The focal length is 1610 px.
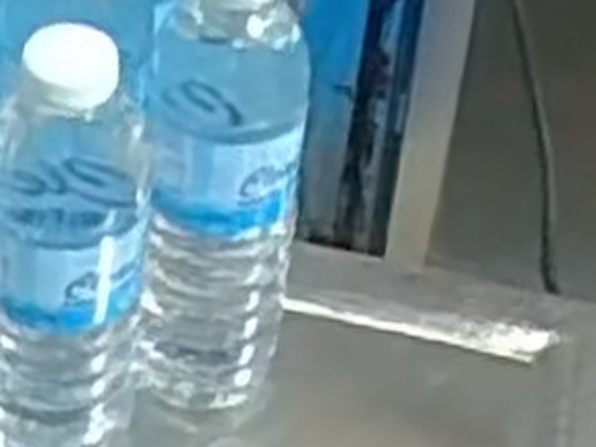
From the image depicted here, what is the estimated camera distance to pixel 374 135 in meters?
1.942

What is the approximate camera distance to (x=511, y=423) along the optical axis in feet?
2.293

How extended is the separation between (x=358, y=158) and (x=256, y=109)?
52.29 inches

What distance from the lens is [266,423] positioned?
2.252ft

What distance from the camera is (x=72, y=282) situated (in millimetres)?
555

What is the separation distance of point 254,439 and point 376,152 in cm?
130.7

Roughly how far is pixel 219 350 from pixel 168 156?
101 millimetres

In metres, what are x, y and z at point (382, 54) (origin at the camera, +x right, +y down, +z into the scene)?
(0.096, -0.193, 1.834)

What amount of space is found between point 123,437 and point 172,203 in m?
0.120

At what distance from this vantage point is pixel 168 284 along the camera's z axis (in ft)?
2.037

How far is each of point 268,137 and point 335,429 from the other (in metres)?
0.160

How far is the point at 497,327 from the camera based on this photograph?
0.725 meters

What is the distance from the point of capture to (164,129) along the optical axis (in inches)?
23.01

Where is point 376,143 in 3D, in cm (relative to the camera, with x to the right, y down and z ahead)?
(9.5, -9.7, 196.3)

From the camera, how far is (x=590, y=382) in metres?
0.700

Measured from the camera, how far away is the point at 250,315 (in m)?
0.642

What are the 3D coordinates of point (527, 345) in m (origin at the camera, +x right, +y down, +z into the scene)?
(0.101, 0.054, 0.717)

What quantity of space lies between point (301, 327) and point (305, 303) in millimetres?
14
